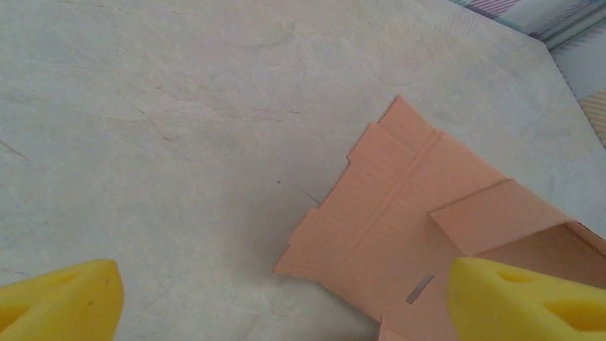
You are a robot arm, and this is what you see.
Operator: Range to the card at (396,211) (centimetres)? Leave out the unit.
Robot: 18.7
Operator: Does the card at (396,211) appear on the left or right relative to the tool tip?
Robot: right
